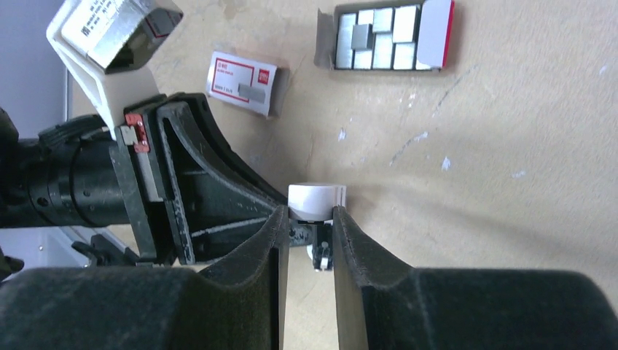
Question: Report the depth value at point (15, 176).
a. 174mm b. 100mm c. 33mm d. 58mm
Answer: a

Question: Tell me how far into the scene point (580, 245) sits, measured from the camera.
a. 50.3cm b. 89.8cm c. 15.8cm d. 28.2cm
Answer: c

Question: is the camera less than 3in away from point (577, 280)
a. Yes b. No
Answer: a

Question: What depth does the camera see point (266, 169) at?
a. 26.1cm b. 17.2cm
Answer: a

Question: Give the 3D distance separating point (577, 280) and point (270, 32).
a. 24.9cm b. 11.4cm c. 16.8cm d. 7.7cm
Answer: a

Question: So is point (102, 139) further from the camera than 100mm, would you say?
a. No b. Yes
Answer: b

